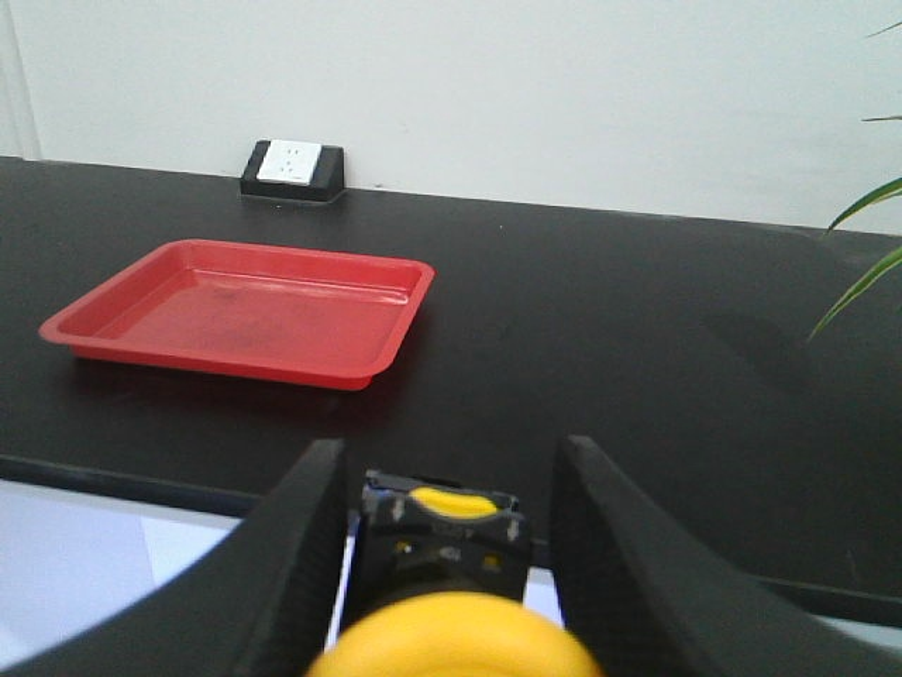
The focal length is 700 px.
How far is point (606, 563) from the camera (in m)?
0.09
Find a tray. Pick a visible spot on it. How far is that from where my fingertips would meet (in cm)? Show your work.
Where the fingertips would meet: pixel (450, 491), depth ≈ 12.0 cm
Tray: pixel (226, 370), depth ≈ 63.0 cm
Forward = object depth - fingertip depth = 63.0 - 12.0 = 51.0 cm
Right of the fingertips ≈ -20.1 cm
Down from the fingertips ≈ 1.7 cm
Distance = √(forward² + right² + down²) = √(51.0² + (-20.1)² + 1.7²) = 54.8 cm
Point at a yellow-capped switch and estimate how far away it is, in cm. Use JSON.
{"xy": [450, 642], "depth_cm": 12.2}
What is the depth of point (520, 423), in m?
0.60
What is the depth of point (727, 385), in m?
0.66
